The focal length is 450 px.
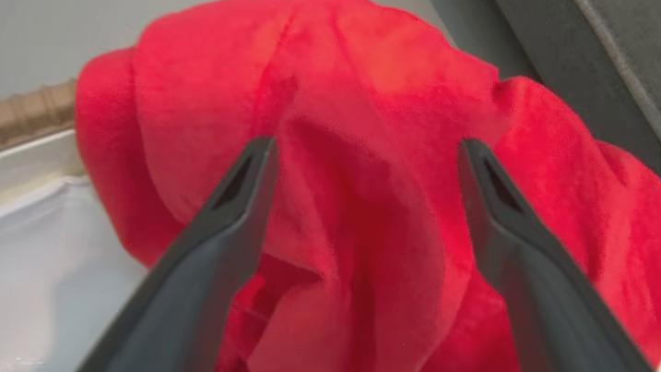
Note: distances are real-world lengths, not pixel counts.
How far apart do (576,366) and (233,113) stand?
8.7cm

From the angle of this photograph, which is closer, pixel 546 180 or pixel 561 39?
pixel 546 180

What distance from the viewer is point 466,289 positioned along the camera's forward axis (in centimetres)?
11.6

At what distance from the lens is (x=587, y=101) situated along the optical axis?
0.934 feet

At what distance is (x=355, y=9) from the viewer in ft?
0.417

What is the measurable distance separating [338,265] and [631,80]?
22.8 centimetres

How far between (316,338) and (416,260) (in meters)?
0.040

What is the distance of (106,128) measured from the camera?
11.9cm

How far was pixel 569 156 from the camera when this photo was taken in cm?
13.7

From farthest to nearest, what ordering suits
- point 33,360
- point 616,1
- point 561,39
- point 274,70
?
point 561,39 → point 616,1 → point 33,360 → point 274,70

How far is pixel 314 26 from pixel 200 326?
0.080 metres

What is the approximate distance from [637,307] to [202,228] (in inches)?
4.86

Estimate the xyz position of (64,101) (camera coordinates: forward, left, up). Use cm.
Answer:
(11.7, 6.8, 2.2)

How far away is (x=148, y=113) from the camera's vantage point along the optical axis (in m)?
0.114

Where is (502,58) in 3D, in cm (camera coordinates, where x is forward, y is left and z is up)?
(37.5, -15.1, 11.0)

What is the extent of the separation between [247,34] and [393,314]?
0.082 meters

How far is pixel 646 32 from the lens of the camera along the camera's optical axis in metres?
0.228

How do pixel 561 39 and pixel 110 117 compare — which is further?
pixel 561 39

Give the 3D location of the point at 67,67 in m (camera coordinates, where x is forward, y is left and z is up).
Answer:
(0.256, 0.149, 0.067)

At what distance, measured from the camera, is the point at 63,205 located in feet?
0.483

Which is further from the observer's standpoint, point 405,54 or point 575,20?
point 575,20

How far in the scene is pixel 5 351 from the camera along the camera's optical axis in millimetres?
171

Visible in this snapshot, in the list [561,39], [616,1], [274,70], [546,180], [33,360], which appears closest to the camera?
[274,70]
